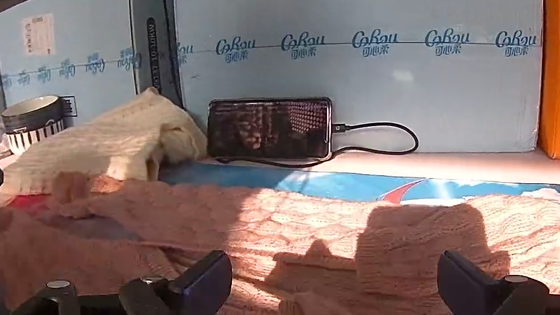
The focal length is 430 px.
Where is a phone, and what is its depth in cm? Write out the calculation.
Location: (243, 129)
Edge pixels: (269, 99), (269, 158)
Span in pixels = 158 - 99 = 59 px
Physical span ≈ 7.2 cm
Depth = focal length * physical span / span in pixels = 430 * 7.2 / 59 = 52.5 cm
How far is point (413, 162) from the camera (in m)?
0.490
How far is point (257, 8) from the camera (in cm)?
49.3
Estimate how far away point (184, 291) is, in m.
0.100
